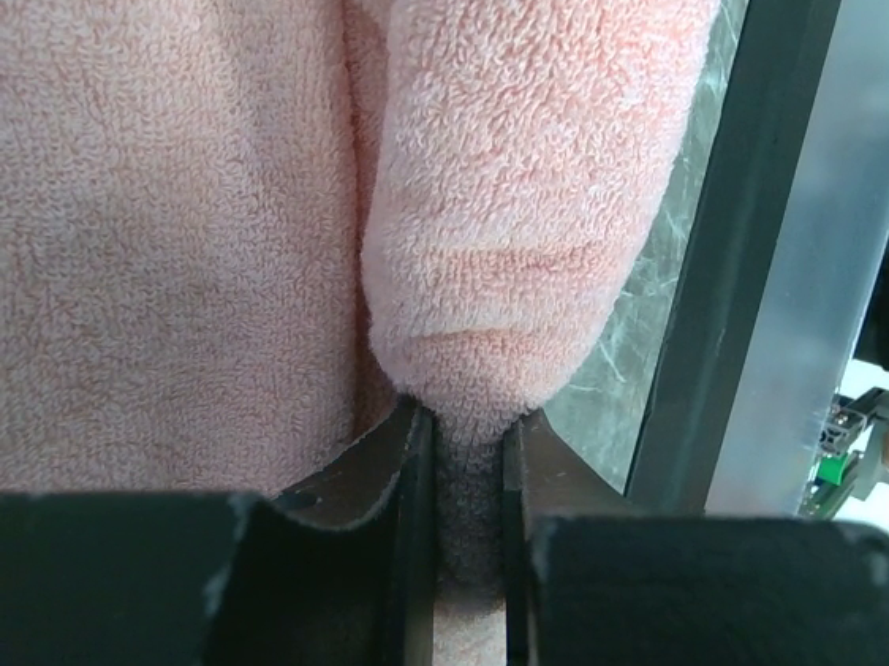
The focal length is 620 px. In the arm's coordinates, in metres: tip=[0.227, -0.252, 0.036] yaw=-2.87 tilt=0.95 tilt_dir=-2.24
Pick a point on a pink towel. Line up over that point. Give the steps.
Pink towel: at (238, 109)
Spot straight below the gripper: (406, 355)
Gap right in the picture ~ -0.037 m
Gap up in the picture ~ 0.064 m
Picture right, in the arm's axes = (cos(yaw), sin(yaw)) = (cos(-2.87), sin(-2.87)) = (-0.963, -0.268)
Picture up, in the arm's axes = (-sin(yaw), cos(yaw)) = (0.268, -0.963)
Move = gap right * picture right + gap up * picture up = -0.037 * (-0.963, -0.268) + 0.064 * (0.268, -0.963) = (0.053, -0.052) m
New position = tip + move = (0.227, -0.252) + (0.053, -0.052) = (0.280, -0.304) m
Length of the move = sqrt(0.053**2 + (-0.052)**2) = 0.074 m
Lined up already (within 0.02 m)? 0.074 >= 0.02, so no
